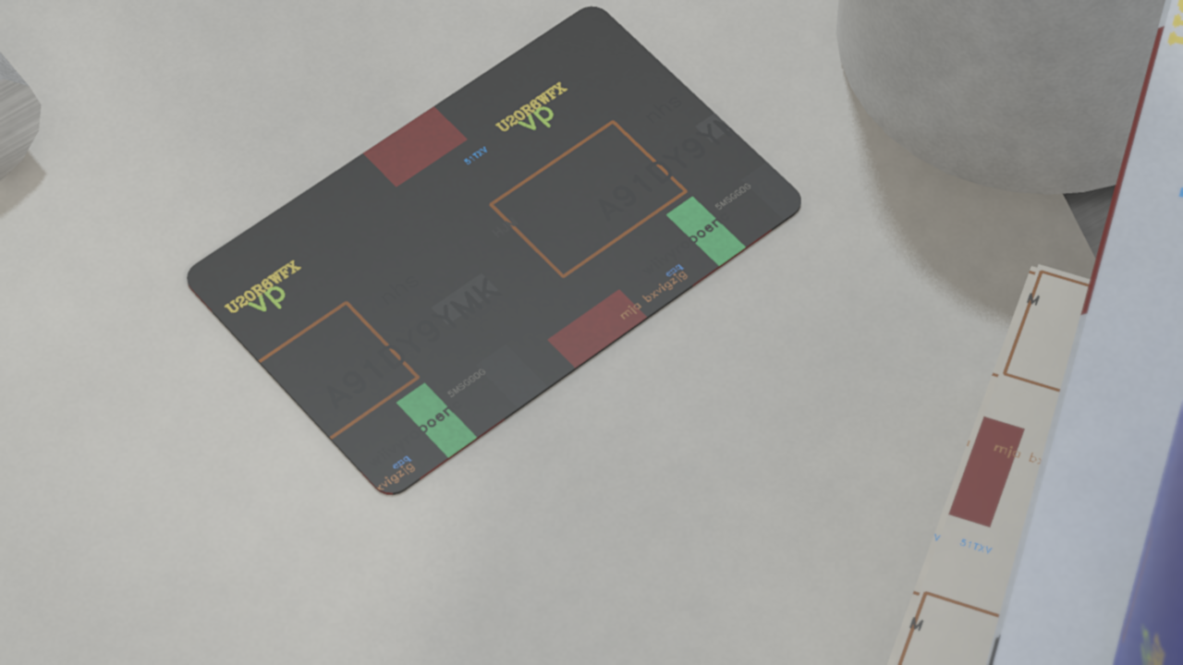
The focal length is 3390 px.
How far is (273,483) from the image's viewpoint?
518 mm

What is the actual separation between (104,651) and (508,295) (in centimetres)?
8.6

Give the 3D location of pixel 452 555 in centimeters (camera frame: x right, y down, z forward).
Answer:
(-2.1, 3.4, 51.1)

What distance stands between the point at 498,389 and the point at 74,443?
0.216 feet

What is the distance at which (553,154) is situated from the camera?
0.550m

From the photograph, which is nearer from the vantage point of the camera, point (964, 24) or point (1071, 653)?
point (1071, 653)

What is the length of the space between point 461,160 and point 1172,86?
145 millimetres

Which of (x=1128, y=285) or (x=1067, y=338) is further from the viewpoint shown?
(x=1067, y=338)

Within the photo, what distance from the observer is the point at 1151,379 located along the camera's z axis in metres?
0.418

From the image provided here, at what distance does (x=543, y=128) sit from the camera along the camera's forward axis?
0.553 meters

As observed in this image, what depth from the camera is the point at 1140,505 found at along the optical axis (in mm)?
408

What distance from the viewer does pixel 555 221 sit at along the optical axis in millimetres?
543

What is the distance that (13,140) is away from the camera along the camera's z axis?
1.783 feet

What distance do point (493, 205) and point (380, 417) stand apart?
43 millimetres

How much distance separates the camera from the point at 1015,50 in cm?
51.7

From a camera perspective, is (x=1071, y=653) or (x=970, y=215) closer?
(x=1071, y=653)

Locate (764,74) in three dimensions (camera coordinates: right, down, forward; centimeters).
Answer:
(2.9, -4.3, 56.0)
